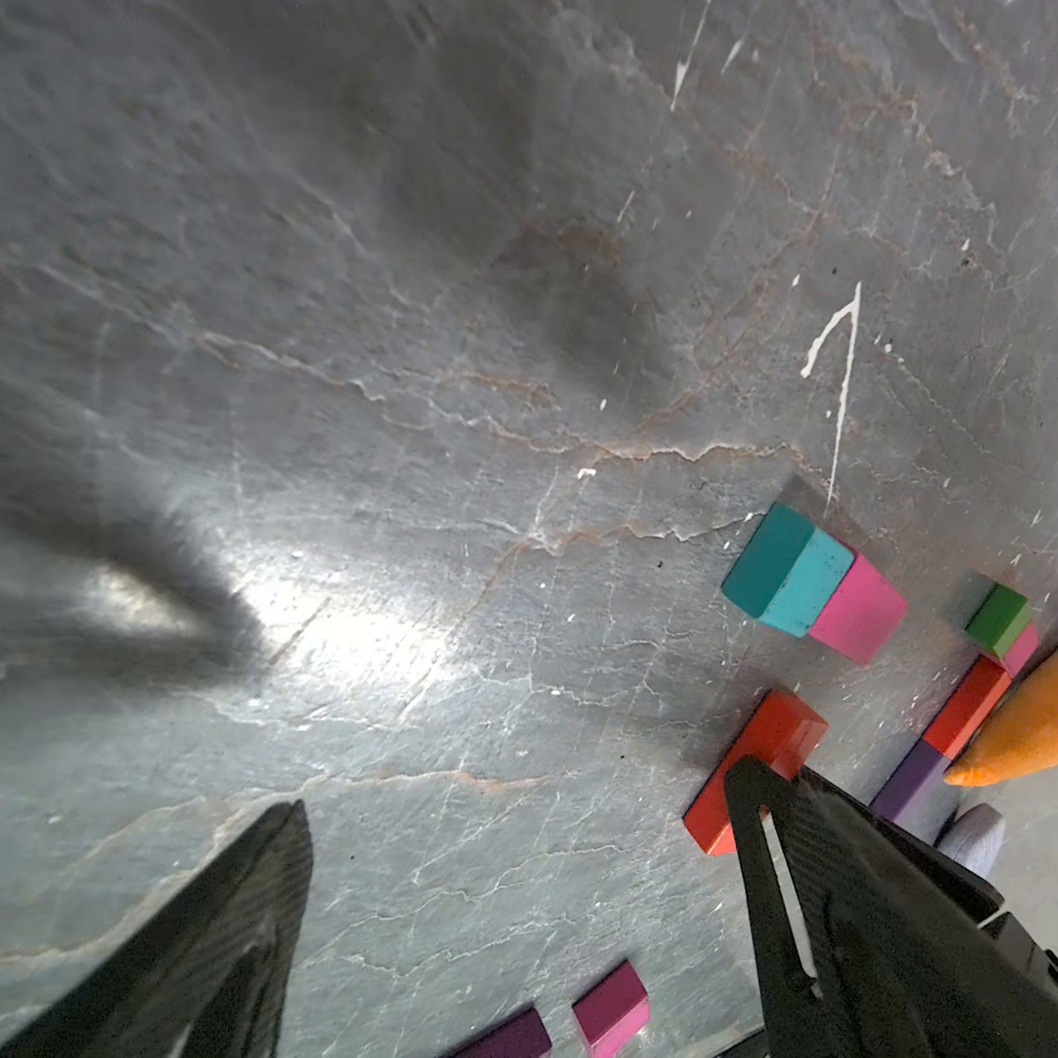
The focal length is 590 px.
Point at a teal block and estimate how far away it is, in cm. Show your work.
Pixel: (793, 563)
Opposite edges: (757, 619), (815, 527)
Apparent span = sqrt((815 - 757)**2 + (619 - 527)**2) = 109 px
Real span ~ 2.8 cm
Distance = focal length * real span / apparent span = 590 * 2.8 / 109 = 15.2 cm
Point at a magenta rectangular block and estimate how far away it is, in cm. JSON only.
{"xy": [1028, 641], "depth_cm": 34.2}
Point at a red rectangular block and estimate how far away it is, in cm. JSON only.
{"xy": [781, 736], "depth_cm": 20.9}
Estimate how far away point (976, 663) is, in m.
0.356
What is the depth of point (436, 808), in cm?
14.7
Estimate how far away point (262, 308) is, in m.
0.082
